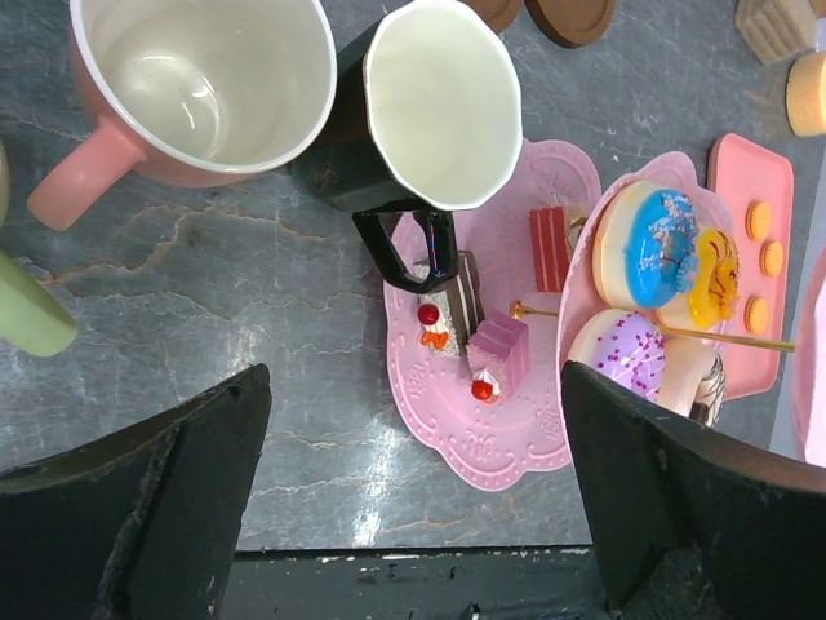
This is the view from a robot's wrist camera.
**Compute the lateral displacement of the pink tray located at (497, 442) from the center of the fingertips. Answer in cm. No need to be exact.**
6 right

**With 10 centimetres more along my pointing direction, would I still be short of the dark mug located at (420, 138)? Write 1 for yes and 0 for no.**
1

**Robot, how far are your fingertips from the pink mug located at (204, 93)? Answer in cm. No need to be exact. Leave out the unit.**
19

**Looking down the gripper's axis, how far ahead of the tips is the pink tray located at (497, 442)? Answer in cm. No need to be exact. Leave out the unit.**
9

